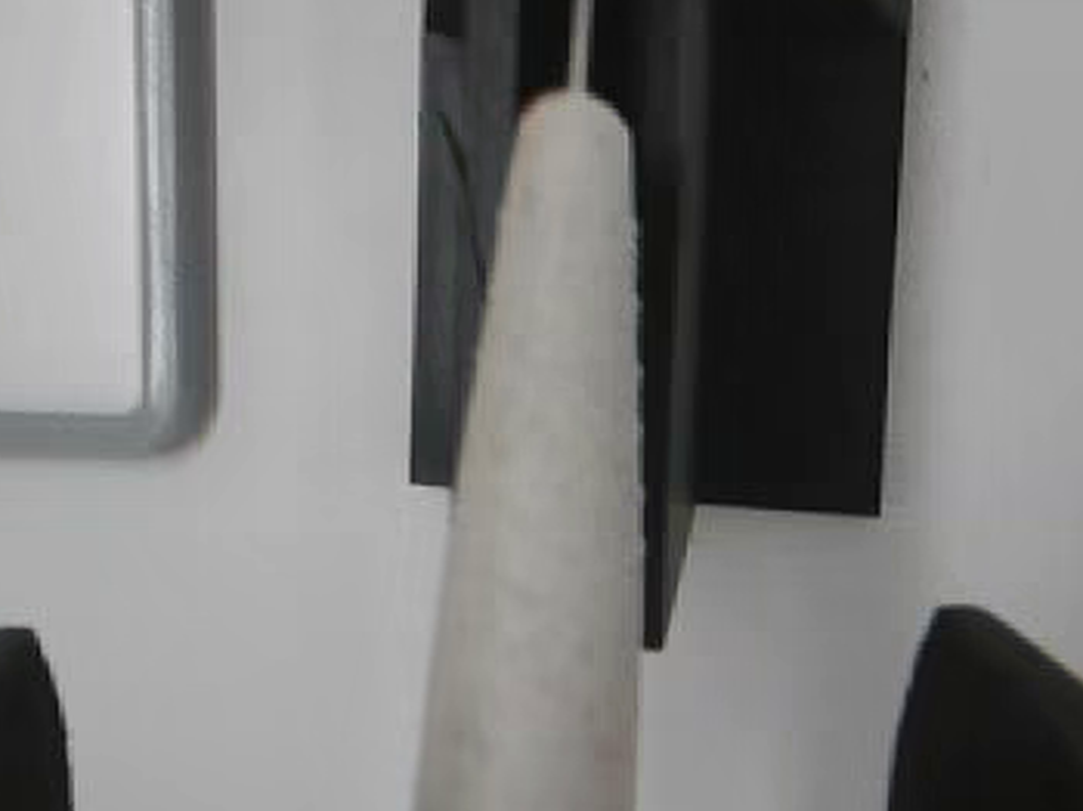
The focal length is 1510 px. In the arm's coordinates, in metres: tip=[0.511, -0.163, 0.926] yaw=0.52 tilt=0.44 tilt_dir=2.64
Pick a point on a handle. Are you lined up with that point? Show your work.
Handle: at (546, 763)
Where the gripper would land: (486, 744)
Gap right in the image: about 0.005 m
Gap up in the image: about -0.001 m
Image right, in the arm's axes = (cos(yaw), sin(yaw)) = (cos(0.52), sin(0.52)) = (0.868, 0.497)
Image up, in the arm's axes = (-sin(yaw), cos(yaw)) = (-0.497, 0.868)
Move = gap right * image right + gap up * image up = 0.005 * (0.868, 0.497) + (-0.001) * (-0.497, 0.868) = (0.005, 0.002) m
Goal = tip + move = (0.511, -0.163) + (0.005, 0.002) = (0.516, -0.161) m
Length of the move = sqrt(0.005^2 + 0.002^2) = 0.005 m
Lined up (within 0.02 m)? 0.005 < 0.02, so yes
